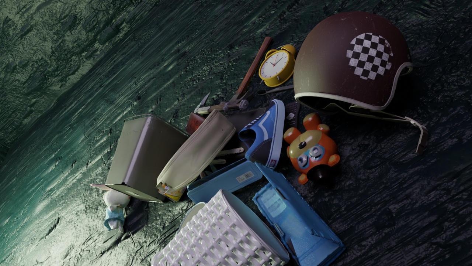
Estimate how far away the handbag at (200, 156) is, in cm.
90.8
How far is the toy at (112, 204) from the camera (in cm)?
112.4
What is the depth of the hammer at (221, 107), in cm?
106.4
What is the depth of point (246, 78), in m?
1.111
